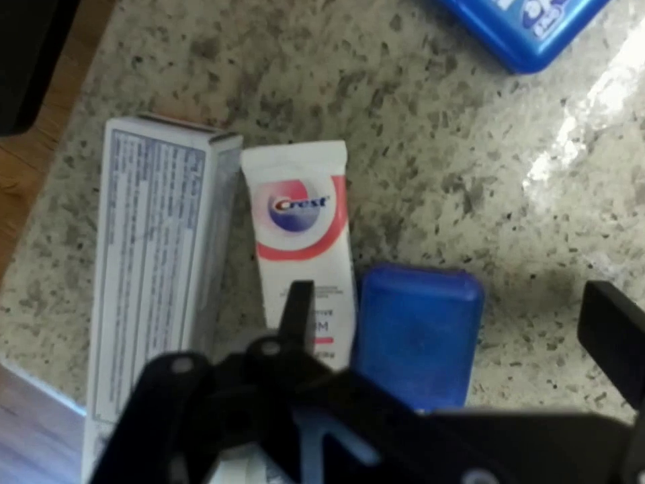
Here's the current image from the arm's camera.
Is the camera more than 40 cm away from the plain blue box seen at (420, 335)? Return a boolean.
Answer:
false
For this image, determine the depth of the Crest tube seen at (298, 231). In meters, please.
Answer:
about 0.173 m
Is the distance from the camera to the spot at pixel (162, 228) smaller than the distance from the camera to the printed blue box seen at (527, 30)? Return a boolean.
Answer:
false
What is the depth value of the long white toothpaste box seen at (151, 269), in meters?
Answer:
about 0.159 m
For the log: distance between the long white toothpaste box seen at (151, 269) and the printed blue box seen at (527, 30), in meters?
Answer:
about 0.132 m
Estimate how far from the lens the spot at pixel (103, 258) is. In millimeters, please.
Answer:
about 161 mm
